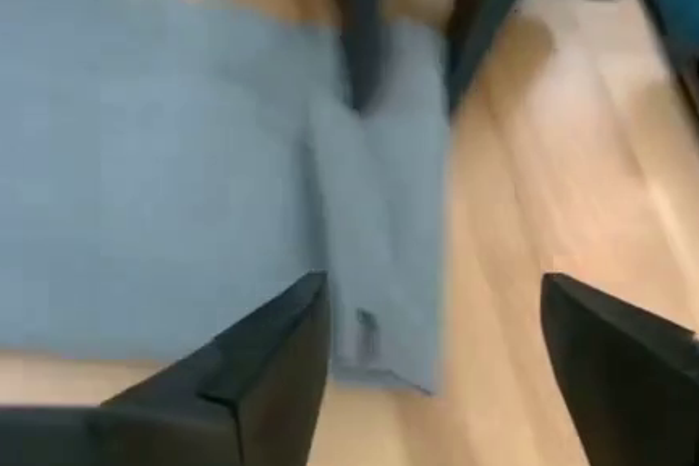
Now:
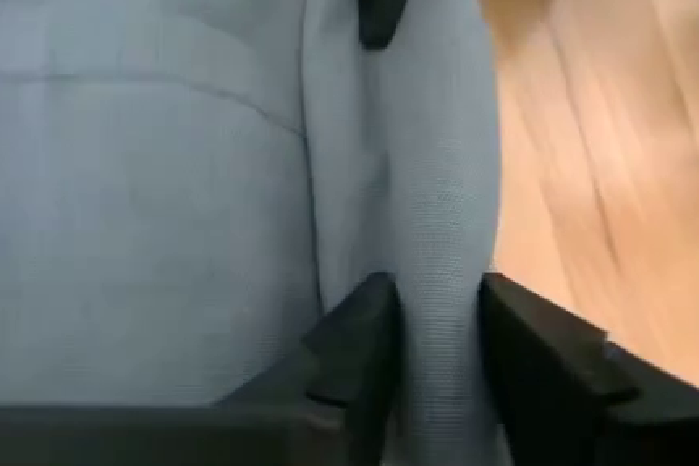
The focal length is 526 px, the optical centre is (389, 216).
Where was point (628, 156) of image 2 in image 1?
[571, 218]
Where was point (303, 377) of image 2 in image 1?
on the gripper
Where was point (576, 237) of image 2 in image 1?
[512, 294]
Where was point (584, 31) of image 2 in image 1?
[525, 114]
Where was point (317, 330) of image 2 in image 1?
on the gripper
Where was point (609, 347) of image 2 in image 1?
on the gripper
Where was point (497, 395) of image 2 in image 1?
on the gripper
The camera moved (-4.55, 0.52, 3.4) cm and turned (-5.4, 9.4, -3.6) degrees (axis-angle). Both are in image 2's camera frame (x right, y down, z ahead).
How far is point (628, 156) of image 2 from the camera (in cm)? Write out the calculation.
Match in image 1: (571, 218)
Lens distortion: small
Without the rotation = (571, 218) rotated by (5.4, -9.4, 3.6) degrees = (480, 178)
Disparity in x = 480 - 628 = -148 px
Pixels from centre = 480 - 389 = 91 px
Depth = (focal length * move right - pixels from centre * move ahead) / disparity = (526 * (-4.55) - 91 * 3.4) / (-148) = (-2393.3 - 309.4) / (-148) = -2702.7 / (-148) = 18.3 cm
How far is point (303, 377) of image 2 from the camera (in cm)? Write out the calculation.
Match in image 1: it moves with the camera, so can't triangulate
Estimated depth ≈ 6.4 cm
